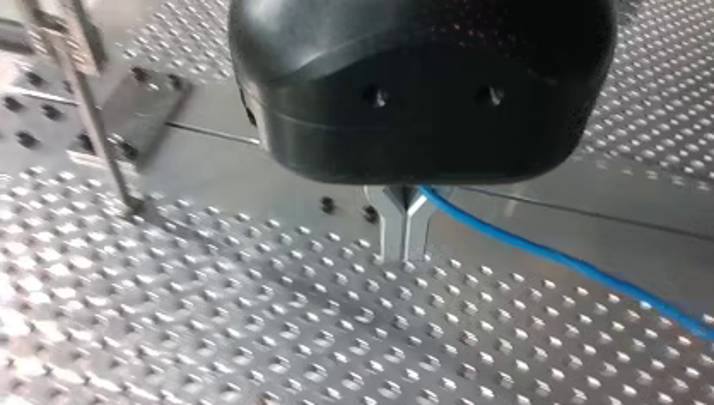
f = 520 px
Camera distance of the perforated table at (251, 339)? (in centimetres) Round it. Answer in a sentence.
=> The perforated table at (251, 339) has a depth from the camera of 28 cm.
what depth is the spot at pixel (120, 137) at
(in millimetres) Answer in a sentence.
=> From where the picture was taken, the spot at pixel (120, 137) is about 366 mm away.
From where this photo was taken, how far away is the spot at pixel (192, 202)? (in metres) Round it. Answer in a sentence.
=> Seen from the camera, the spot at pixel (192, 202) lies at a depth of 0.34 m.
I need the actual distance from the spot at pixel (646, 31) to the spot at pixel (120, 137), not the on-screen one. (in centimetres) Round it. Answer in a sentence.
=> Taking depth into account, the spot at pixel (646, 31) and the spot at pixel (120, 137) are 52 cm apart.
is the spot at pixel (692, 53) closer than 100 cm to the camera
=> Yes
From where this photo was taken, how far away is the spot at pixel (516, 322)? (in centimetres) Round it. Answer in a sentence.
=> In camera coordinates, the spot at pixel (516, 322) has a depth of 31 cm.
